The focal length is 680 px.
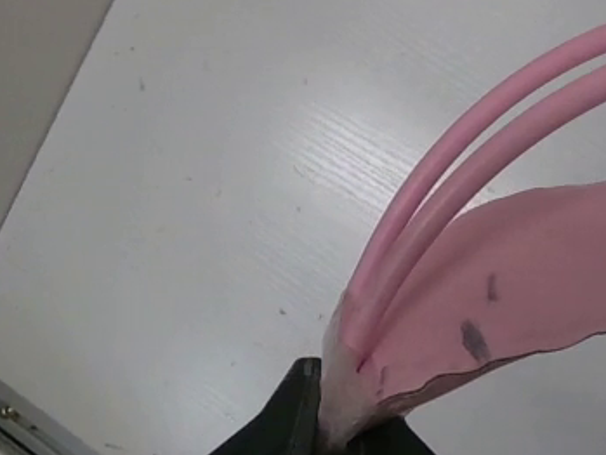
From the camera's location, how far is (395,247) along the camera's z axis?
116 millimetres

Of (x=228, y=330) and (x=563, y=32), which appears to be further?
(x=228, y=330)

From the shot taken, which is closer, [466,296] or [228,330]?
[466,296]

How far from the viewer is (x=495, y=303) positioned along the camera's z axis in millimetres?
106

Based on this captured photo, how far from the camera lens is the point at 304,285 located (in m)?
0.448

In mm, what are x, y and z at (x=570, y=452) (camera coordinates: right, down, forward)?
(163, 137, 391)

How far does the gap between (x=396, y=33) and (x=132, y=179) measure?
20.3 centimetres

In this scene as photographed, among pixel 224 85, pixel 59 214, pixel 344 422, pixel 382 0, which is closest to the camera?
pixel 344 422

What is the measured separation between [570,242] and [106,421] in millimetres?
439

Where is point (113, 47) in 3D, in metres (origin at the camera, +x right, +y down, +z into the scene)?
(-0.128, -0.122, 0.498)

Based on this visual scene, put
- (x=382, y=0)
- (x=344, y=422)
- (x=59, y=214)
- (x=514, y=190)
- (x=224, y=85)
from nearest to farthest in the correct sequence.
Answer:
(x=344, y=422) → (x=514, y=190) → (x=382, y=0) → (x=224, y=85) → (x=59, y=214)

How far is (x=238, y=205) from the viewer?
1.526 feet

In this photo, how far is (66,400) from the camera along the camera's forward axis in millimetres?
497

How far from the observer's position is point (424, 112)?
0.431m

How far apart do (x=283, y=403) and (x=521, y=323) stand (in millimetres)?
41

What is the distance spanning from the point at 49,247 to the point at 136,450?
15.7 centimetres

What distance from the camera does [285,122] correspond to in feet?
1.504

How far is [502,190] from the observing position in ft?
1.354

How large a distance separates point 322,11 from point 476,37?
0.101 metres

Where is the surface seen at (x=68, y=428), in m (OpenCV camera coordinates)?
(-0.168, 0.145, 0.496)

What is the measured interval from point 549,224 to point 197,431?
394mm

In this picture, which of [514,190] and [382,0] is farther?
[382,0]

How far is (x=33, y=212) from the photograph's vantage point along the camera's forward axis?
51.2 centimetres
